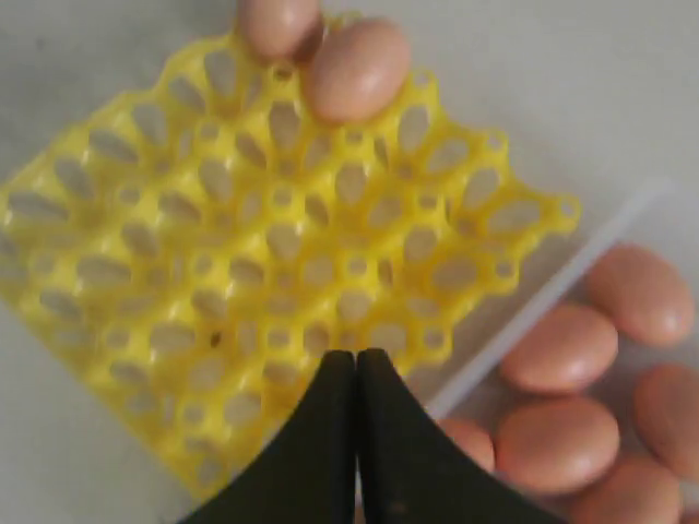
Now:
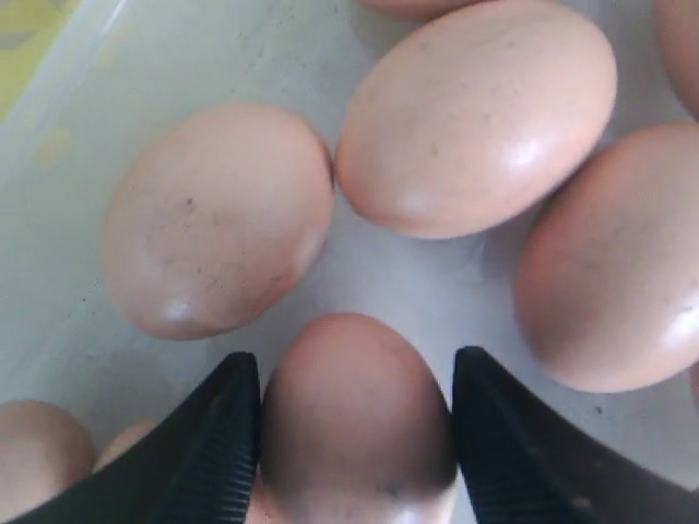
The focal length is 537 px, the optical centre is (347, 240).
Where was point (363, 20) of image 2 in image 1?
[495, 379]
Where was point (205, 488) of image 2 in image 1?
on the gripper
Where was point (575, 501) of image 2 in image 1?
on the gripper
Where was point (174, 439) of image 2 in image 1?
on the gripper
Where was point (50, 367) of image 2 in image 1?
out of view
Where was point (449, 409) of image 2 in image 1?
on the gripper
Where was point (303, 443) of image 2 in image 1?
out of view
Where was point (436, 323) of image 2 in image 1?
out of view
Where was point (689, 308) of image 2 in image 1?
out of view
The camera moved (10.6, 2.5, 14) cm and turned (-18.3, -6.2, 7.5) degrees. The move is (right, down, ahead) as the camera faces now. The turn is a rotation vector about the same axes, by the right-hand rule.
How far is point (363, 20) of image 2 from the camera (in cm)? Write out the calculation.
Same point in image 1: (495, 379)
Lens distortion: small
With the camera's turn undone = (495, 379) rotated by (18.3, 6.2, -7.5) degrees = (561, 182)
Parallax in x = 561 − 363 = 198 px
Pixels from centre = 561 − 347 = 214 px
Depth = (focal length × move right − pixels from centre × move ahead) / parallax = (537 × 10.6 − 214 × 14) / 198 = (5692.2 − 2996) / 198 = 2696.2 / 198 = 13.6 cm
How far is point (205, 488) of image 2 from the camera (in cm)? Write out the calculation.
Same point in image 1: it moves with the camera, so can't triangulate
Depth by eye ≈ 8.1 cm
